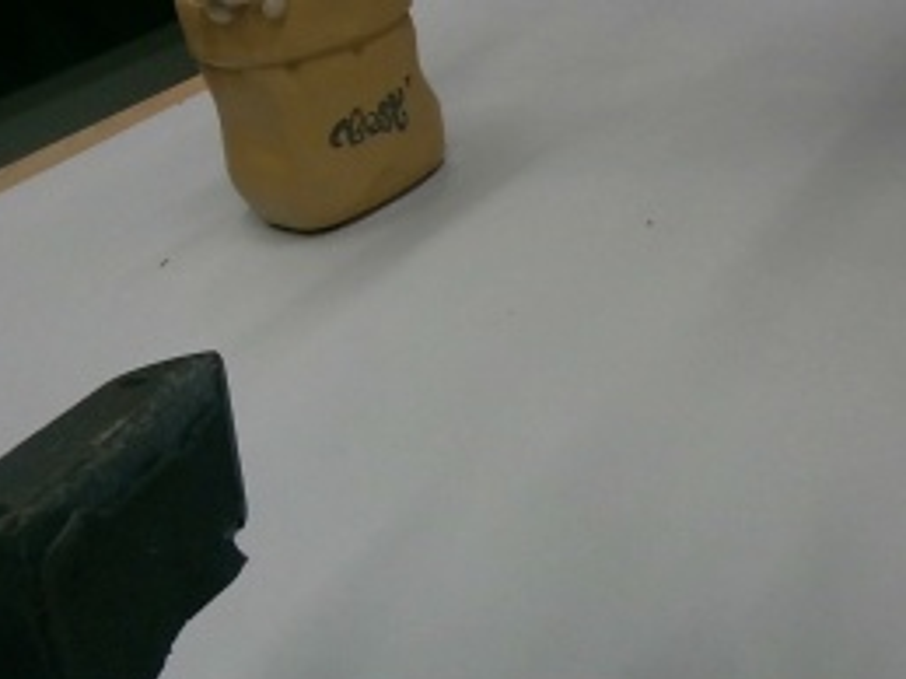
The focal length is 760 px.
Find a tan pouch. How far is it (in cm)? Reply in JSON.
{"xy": [309, 68], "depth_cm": 24.4}
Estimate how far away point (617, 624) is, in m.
0.15
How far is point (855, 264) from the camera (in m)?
0.22
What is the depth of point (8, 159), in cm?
146.0
